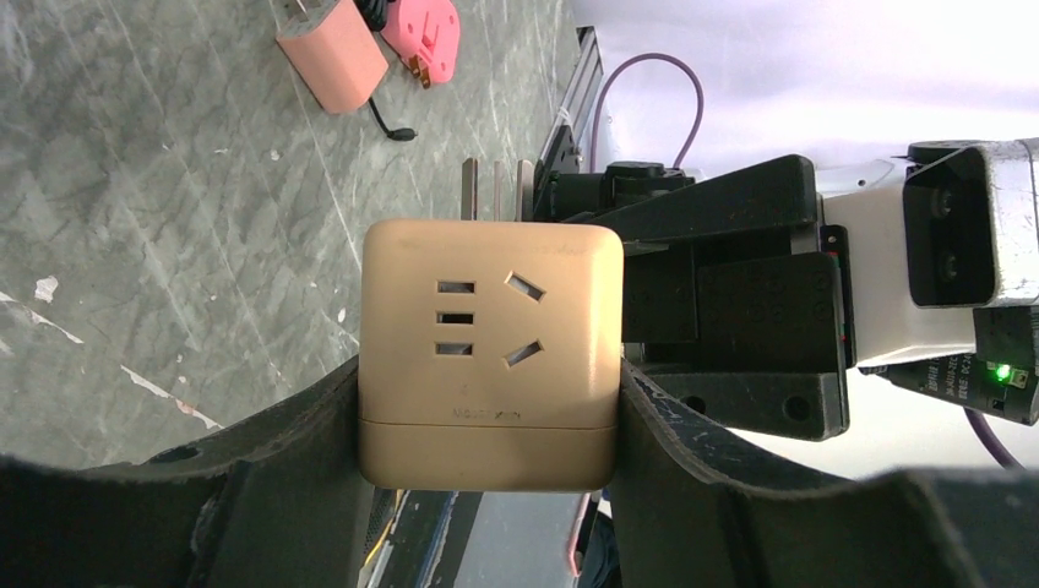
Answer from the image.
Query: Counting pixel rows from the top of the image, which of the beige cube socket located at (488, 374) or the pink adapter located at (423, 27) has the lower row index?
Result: the pink adapter
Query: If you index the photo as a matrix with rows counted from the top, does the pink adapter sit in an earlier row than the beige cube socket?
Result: yes
